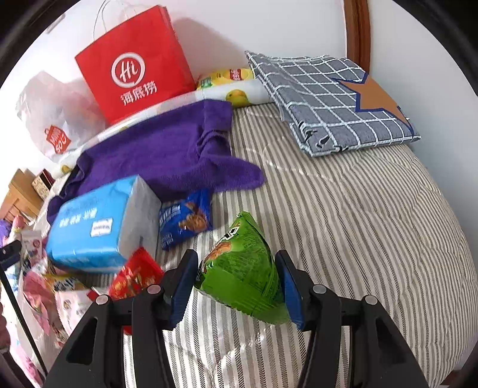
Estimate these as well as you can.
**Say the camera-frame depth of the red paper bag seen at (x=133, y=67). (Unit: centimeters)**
25.2 cm

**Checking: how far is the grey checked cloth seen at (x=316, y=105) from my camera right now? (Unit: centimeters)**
22.2 cm

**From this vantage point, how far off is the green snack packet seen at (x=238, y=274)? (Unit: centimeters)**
8.7 cm

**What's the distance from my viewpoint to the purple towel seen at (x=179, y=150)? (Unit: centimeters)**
26.1 cm

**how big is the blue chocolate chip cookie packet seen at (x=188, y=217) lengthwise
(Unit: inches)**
2.2 in

